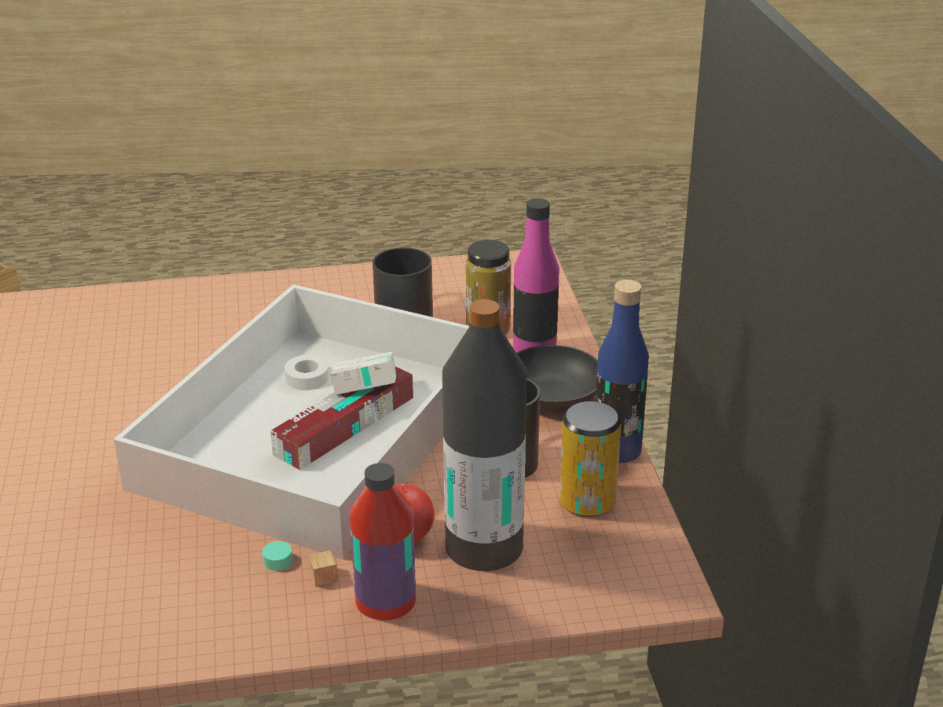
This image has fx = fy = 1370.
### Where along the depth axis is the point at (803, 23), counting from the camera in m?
I'd estimate 4.41 metres.

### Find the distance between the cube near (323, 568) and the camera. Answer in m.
Around 1.47 metres.

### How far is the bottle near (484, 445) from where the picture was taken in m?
Maybe 1.41 metres.

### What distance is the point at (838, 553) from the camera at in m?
Approximately 1.67 metres.

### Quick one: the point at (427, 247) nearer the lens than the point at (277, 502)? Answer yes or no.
no

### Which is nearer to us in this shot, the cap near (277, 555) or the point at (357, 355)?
The cap near (277, 555).

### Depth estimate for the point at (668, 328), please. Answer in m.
That's 3.76 metres.

